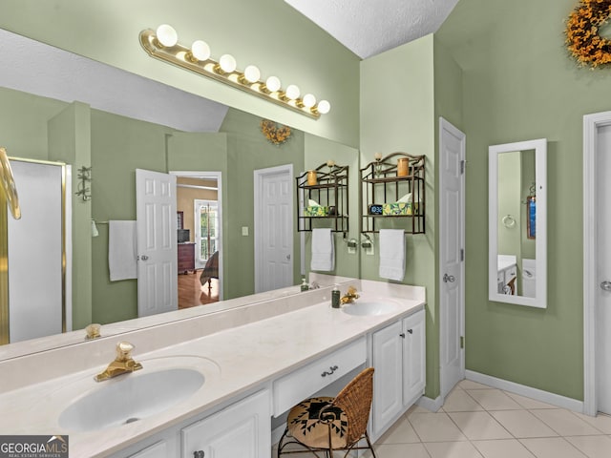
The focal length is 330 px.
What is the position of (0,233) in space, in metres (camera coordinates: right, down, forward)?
(-0.97, 0.01, 1.04)

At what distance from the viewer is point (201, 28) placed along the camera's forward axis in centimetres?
158

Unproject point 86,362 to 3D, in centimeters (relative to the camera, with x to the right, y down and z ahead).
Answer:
(-82, 50, 122)

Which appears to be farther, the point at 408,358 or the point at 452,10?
the point at 452,10

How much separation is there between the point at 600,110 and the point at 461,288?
1.55 meters

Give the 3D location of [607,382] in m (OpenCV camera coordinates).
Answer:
(2.07, 1.05, 2.23)

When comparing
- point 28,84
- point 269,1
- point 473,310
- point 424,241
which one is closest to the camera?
point 28,84

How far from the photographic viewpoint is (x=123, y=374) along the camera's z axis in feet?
3.85

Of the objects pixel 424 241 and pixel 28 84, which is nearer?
pixel 28 84

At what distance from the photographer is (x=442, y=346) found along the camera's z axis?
7.90 ft

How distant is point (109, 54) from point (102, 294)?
938 millimetres

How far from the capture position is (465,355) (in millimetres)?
2797

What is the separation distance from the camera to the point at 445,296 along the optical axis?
2.46 meters

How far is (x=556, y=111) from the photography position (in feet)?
7.63

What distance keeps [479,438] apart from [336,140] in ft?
7.14

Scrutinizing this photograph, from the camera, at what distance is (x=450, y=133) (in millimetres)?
2500

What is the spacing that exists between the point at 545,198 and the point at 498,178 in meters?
0.35

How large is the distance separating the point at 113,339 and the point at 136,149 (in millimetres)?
766

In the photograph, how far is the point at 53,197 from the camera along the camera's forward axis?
1.15 meters

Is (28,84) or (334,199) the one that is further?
(334,199)

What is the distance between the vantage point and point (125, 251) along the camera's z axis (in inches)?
51.9

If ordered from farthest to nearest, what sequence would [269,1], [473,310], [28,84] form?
1. [473,310]
2. [269,1]
3. [28,84]

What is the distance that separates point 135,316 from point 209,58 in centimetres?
123
